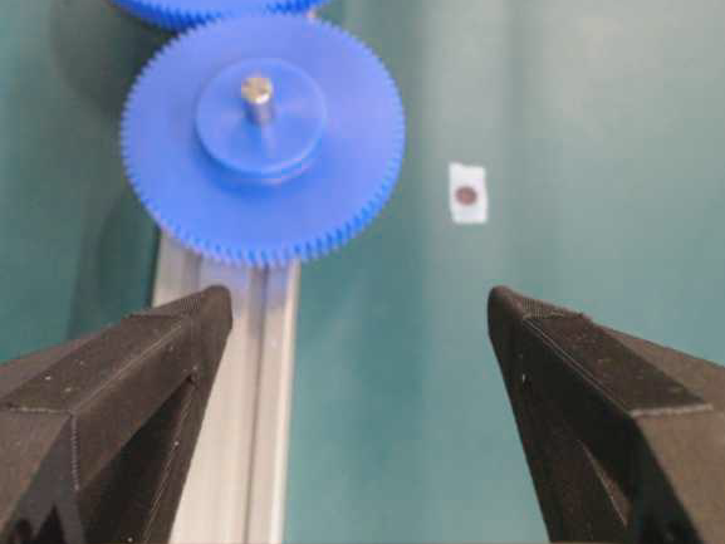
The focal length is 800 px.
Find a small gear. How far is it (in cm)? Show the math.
Location: (264, 127)
Edge pixels: (122, 140), (403, 140)
Apparent size = 403 − 122 = 281 px
Physical size ≈ 12.0 cm
Depth = focal length × physical size ÷ apparent size = 800 × 12.0 ÷ 281 = 34.2 cm
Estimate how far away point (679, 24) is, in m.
0.441
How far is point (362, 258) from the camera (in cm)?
38.0
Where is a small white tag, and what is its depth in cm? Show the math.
Location: (468, 179)
Edge pixels: (450, 193), (486, 193)
Apparent size = 486 − 450 = 36 px
Physical size ≈ 1.8 cm
Depth = focal length × physical size ÷ apparent size = 800 × 1.8 ÷ 36 = 40.0 cm
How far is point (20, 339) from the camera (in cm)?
35.9
